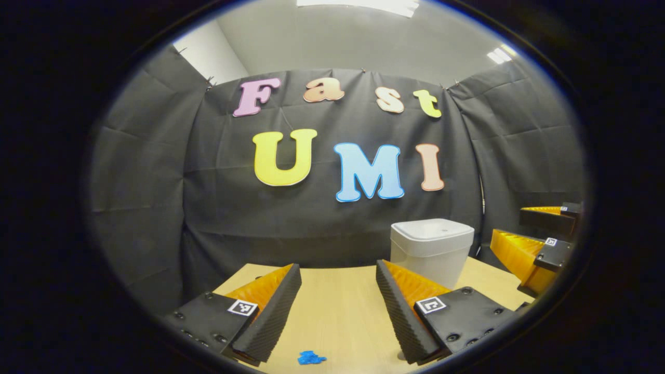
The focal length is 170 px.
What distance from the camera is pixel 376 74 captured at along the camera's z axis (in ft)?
3.005

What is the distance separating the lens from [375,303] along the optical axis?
0.455m

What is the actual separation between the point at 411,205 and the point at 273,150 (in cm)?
85.5

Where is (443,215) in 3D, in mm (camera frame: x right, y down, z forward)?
(713, 167, 883)

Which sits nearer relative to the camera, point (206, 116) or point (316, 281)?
point (316, 281)

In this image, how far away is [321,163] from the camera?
85.8cm

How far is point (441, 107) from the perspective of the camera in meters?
0.932

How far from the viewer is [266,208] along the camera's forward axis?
2.728ft

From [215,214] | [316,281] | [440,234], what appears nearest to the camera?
[440,234]

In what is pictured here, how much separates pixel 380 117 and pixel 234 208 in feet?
3.486

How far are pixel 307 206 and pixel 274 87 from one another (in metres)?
0.959

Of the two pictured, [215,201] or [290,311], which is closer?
[290,311]

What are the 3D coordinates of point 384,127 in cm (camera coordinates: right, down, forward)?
(31.4, -45.0, 89.5)

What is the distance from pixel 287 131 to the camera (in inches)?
34.48

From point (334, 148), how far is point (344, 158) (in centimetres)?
8.6

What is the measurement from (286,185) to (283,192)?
4.9cm

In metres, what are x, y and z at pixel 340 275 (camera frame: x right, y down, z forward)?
(0.039, 0.445, 0.705)

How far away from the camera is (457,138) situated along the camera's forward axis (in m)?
0.881

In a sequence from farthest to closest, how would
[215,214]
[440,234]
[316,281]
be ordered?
[215,214] > [316,281] > [440,234]

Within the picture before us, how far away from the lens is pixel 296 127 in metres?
0.879

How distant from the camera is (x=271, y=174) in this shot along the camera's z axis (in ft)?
2.765

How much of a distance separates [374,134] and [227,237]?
43.60 inches

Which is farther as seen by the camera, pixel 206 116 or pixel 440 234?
pixel 206 116
